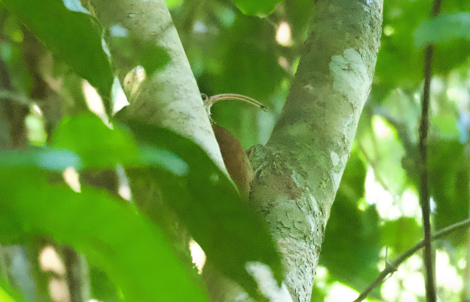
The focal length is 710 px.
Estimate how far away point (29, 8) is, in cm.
43.6
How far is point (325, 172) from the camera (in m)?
0.780
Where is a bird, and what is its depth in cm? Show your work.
Location: (232, 144)
Opposite edges: (221, 94), (244, 199)
Apparent size = √((244 − 221)² + (199 − 94)²) = 107 px
Physical size ≈ 12.2 cm
Distance = focal length × physical size / apparent size = 710 × 12.2 / 107 = 81.0 cm
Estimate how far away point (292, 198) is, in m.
0.722
